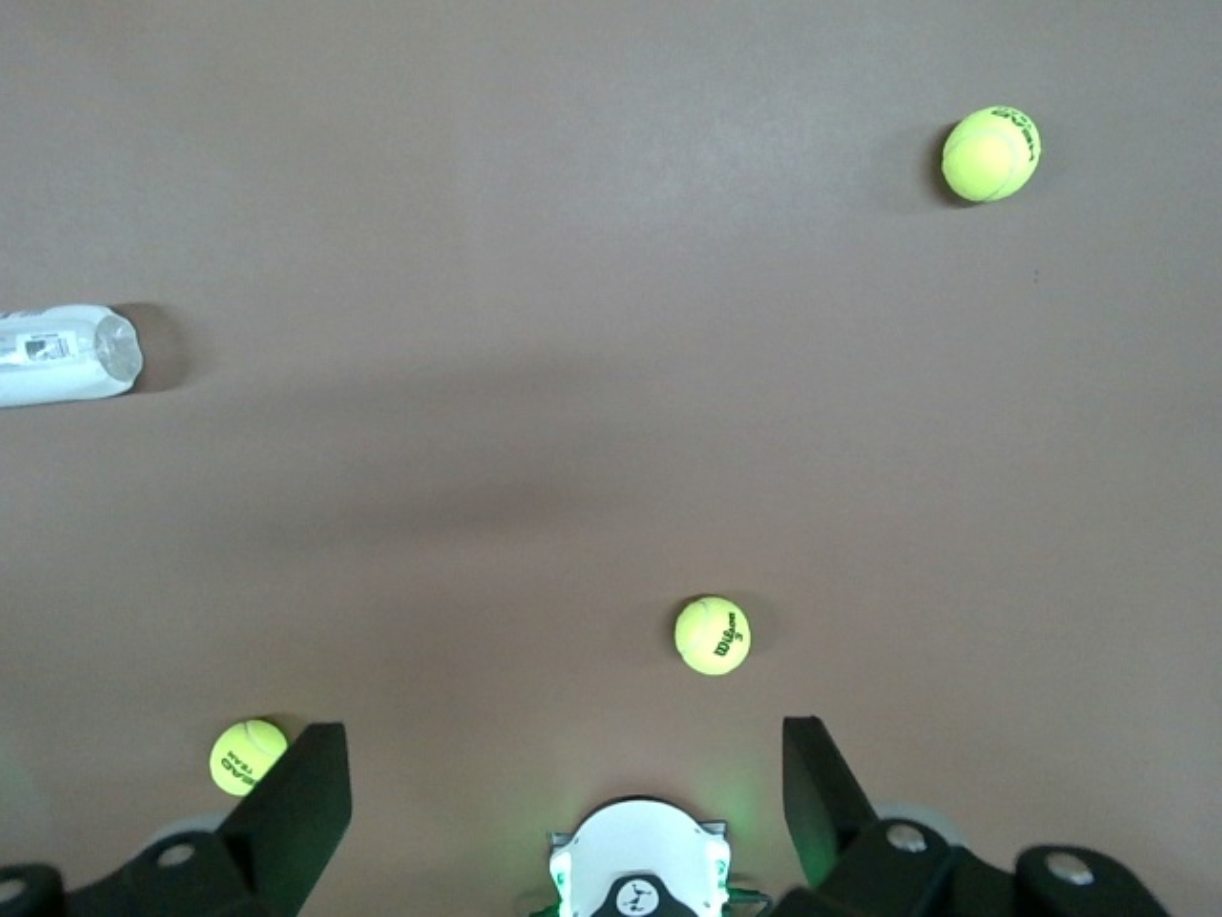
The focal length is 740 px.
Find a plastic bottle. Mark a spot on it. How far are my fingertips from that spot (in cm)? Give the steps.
Where the fingertips would meet: pixel (567, 730), depth ≈ 16.4 cm
Plastic bottle: pixel (67, 356), depth ≈ 55.6 cm
Forward = object depth - fingertip depth = 55.6 - 16.4 = 39.2 cm
Right of the fingertips ≈ -40.5 cm
Down from the fingertips ≈ -14.0 cm
Straight-line distance = sqrt(forward^2 + right^2 + down^2) = sqrt(39.2^2 + (-40.5)^2 + (-14.0)^2) = 58.1 cm
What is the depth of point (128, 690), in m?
0.726
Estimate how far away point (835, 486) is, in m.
0.667
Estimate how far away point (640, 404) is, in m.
0.644
